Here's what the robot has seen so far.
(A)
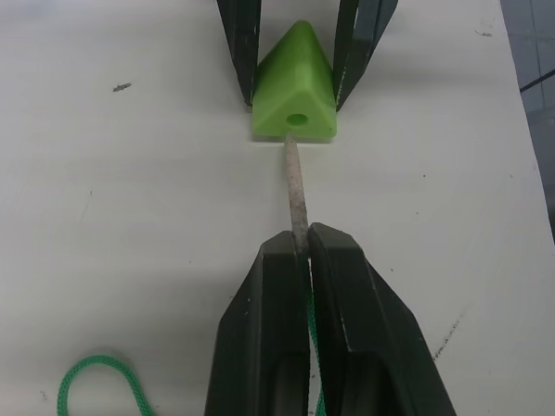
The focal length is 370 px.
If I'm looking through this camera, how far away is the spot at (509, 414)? Around 11.2 cm.
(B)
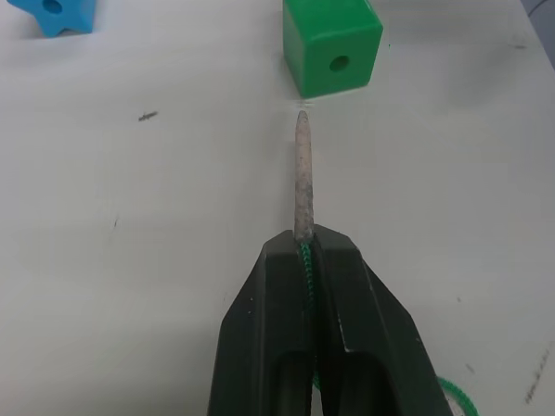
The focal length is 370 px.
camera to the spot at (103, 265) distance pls Around 11.4 cm.
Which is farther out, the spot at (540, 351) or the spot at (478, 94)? The spot at (478, 94).
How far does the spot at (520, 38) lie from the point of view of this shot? Around 15.8 cm.
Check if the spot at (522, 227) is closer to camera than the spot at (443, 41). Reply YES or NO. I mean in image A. YES.
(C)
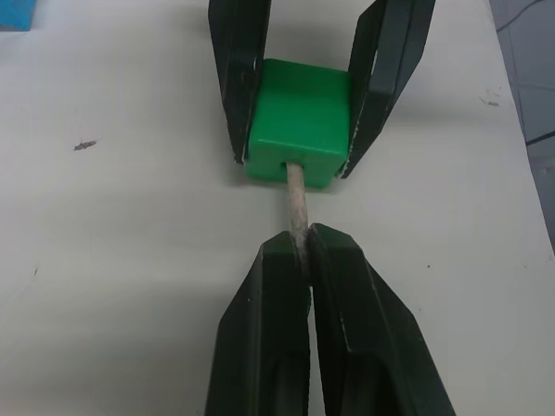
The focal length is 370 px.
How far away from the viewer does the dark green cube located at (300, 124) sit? Around 10.5 cm.
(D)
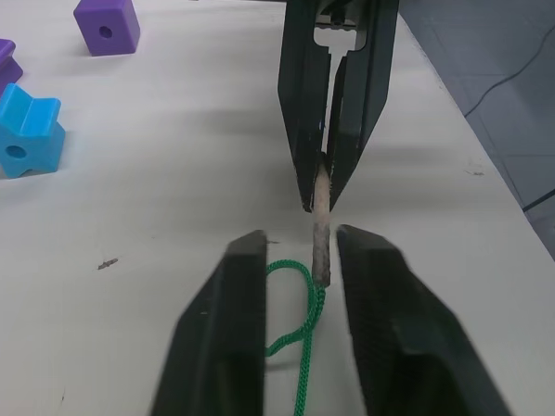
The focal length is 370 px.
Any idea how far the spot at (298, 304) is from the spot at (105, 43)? Around 20.7 cm.
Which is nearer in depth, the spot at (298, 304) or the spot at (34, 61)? The spot at (298, 304).
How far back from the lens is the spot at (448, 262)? Around 13.4 cm.
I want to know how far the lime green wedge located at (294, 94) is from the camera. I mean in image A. Around 11.7 cm.
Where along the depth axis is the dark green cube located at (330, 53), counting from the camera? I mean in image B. Around 12.8 cm.
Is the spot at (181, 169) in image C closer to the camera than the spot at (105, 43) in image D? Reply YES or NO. YES.
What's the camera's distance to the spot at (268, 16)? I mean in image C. Around 9.6 cm.
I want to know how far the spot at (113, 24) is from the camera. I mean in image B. Around 17.0 cm.
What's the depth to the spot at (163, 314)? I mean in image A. Around 11.8 cm.
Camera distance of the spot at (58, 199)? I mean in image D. Around 15.6 cm.
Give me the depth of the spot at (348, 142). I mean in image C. Around 10.6 cm.
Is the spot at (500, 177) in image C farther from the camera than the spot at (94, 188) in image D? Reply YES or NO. NO.
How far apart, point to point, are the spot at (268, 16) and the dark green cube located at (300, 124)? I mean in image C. Around 3.0 cm.
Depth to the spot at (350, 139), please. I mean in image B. Around 13.5 cm.
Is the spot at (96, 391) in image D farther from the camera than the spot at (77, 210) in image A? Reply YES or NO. NO.
